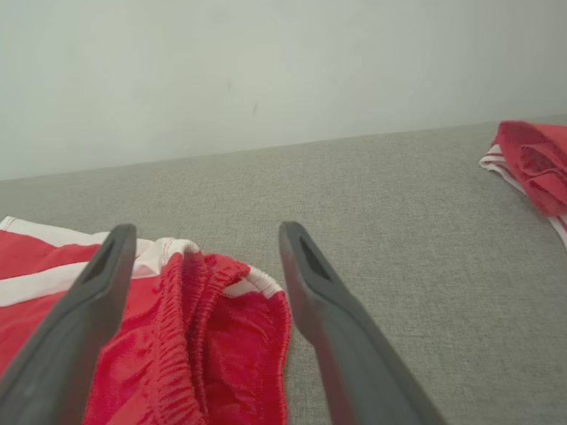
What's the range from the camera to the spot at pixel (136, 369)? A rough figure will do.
7 in
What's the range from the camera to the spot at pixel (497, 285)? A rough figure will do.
8 in
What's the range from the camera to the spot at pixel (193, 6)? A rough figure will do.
19 in
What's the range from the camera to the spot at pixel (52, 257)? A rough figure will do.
11 in
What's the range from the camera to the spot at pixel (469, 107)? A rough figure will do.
21 in
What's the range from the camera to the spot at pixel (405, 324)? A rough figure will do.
8 in
